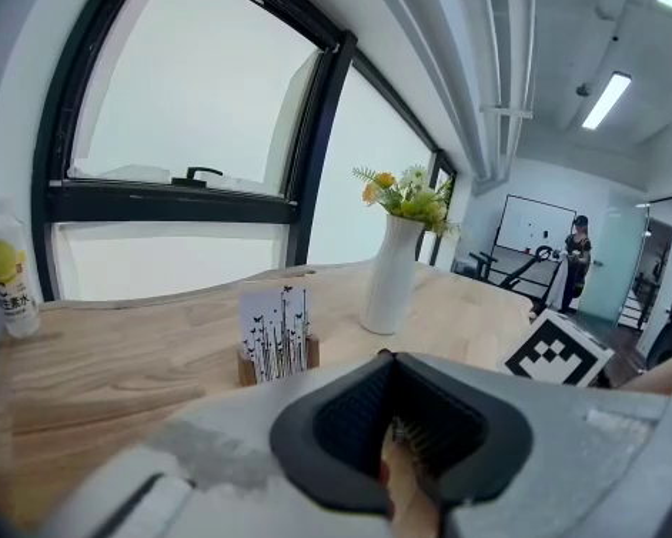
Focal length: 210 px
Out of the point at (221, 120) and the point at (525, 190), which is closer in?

The point at (221, 120).

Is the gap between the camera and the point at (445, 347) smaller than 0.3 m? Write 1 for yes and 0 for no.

0

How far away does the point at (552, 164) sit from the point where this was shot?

1.93 m.

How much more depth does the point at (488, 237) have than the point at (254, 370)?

2.42 m.

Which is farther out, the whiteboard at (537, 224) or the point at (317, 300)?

The whiteboard at (537, 224).

